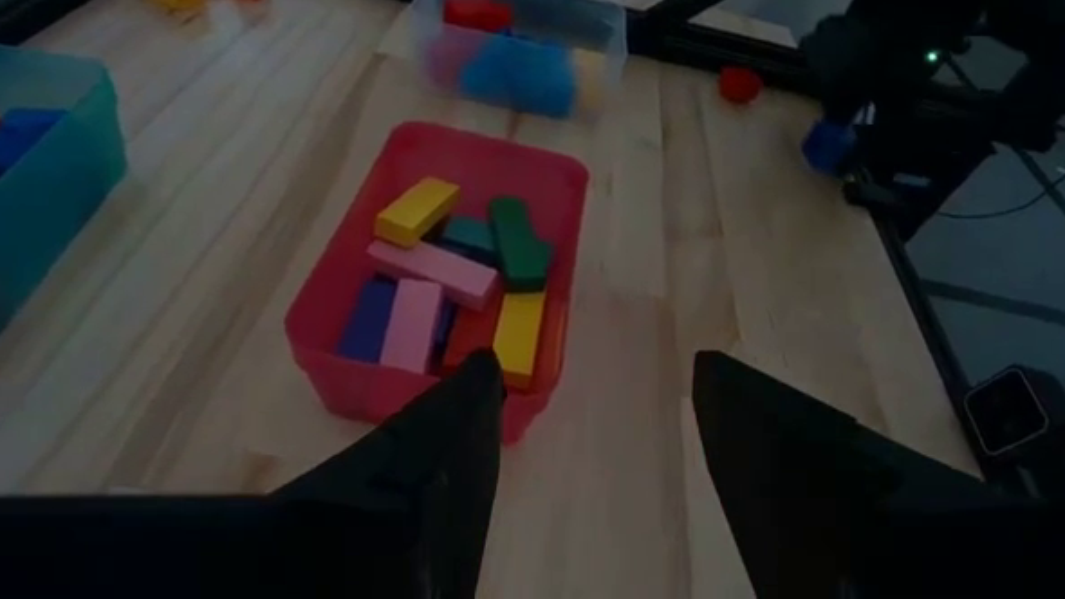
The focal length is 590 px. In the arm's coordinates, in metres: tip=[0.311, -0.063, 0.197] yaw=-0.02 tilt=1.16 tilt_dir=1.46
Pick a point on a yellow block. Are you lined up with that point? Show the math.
Yellow block: pixel (405, 221)
Spot straight below the gripper: below the image
Error right in the image ≈ -0.067 m
Error up in the image ≈ 0.206 m
Image right, in the arm's axes = (cos(yaw), sin(yaw)) = (cos(-0.02), sin(-0.02)) = (1.000, -0.020)
Image up, in the arm's axes = (-sin(yaw), cos(yaw)) = (0.020, 1.000)
Move = error right × image right + error up × image up = -0.067 × (1.000, -0.020) + 0.206 × (0.020, 1.000) = (-0.063, 0.207) m
New position = tip + move = (0.311, -0.063) + (-0.063, 0.207) = (0.248, 0.144) m
Distance to move = √((-0.063)² + 0.207²) = 0.216 m
Lined up (within 0.02 m)? 0.216 ≥ 0.02, so no
